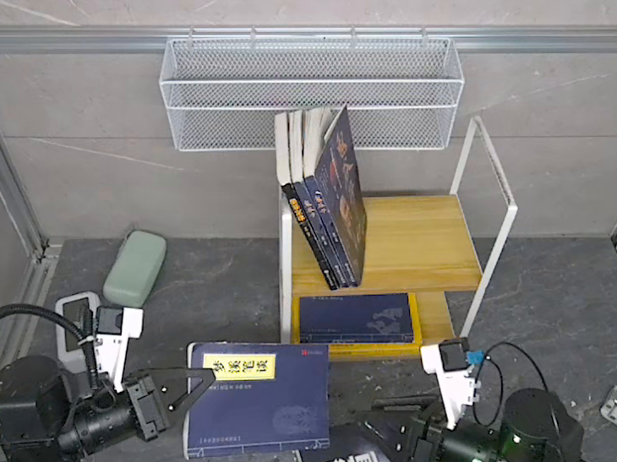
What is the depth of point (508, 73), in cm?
100.8
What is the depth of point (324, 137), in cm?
78.7
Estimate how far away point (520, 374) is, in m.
1.038
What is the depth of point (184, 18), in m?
0.925
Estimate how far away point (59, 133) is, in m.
1.092
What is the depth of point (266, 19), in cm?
92.8
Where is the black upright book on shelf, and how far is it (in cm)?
(281, 133), 79.1 cm
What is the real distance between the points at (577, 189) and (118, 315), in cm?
92.0
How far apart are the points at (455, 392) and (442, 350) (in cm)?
4.7
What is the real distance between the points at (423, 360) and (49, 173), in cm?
84.7
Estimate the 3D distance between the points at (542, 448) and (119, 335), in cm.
43.5
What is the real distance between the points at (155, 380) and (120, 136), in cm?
58.4
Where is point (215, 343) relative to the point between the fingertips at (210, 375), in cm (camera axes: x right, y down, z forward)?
0.6, -3.7, 0.0
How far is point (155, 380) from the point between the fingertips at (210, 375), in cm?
7.2
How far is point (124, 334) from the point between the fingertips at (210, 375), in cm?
11.1
